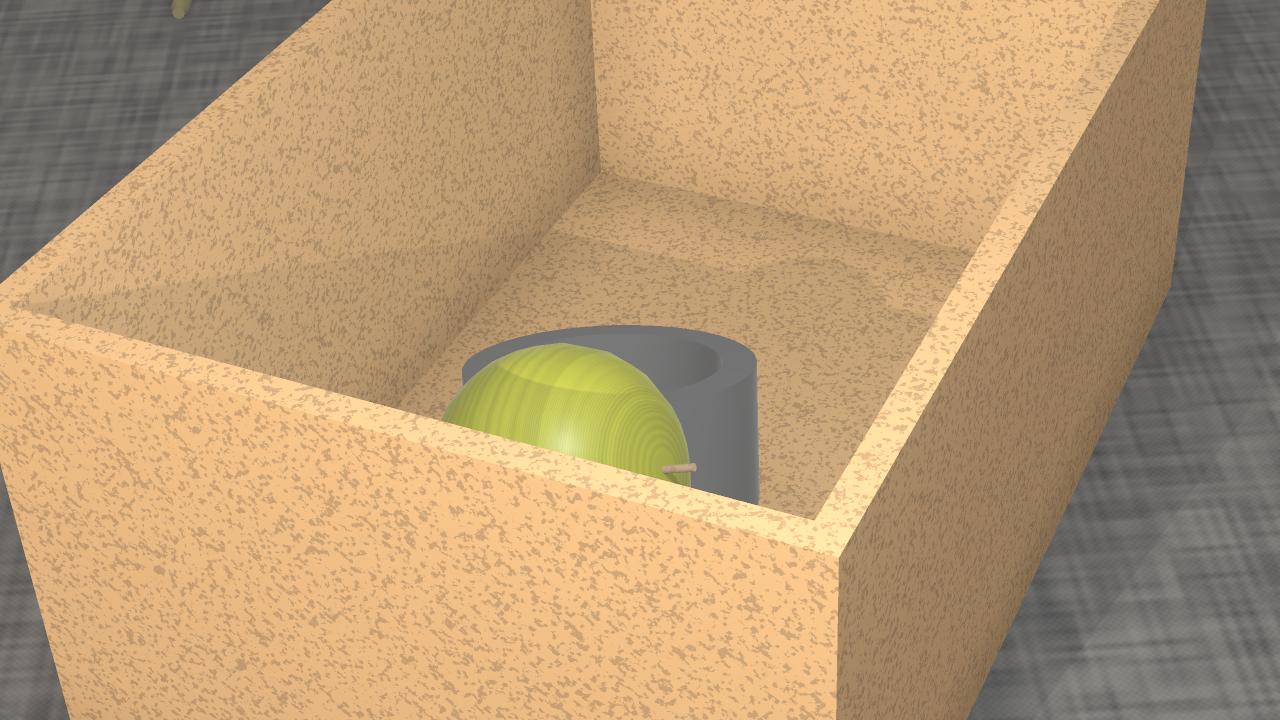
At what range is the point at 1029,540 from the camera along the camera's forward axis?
0.75m

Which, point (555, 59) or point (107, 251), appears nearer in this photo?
point (107, 251)

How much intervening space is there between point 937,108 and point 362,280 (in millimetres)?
244

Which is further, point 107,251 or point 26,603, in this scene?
point 26,603

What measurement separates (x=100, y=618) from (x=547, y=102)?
32.7 centimetres

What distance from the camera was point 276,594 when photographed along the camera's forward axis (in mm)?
634

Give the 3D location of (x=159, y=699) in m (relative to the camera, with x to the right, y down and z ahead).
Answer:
(-0.148, 0.104, 0.690)

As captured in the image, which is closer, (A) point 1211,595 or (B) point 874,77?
(A) point 1211,595

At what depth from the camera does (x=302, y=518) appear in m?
0.61

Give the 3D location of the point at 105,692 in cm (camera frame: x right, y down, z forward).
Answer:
(-16.7, 10.4, 70.1)

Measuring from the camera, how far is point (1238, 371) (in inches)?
33.76

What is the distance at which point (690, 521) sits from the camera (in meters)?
0.55

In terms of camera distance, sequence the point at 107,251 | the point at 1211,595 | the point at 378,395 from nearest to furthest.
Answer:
the point at 107,251
the point at 1211,595
the point at 378,395

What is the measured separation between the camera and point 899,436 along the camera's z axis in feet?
1.86

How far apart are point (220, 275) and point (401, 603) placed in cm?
16.0

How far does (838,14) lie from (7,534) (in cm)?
37.3

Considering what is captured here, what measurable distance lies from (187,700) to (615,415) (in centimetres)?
16.3

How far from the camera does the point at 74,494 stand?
648mm

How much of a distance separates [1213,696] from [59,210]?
539 millimetres

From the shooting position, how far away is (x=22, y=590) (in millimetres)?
786

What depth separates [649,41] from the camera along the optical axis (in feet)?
3.06

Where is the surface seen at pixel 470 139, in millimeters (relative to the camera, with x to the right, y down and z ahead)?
(-65, -85, 862)

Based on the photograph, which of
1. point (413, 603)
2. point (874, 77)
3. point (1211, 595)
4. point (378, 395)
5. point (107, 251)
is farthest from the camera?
point (874, 77)
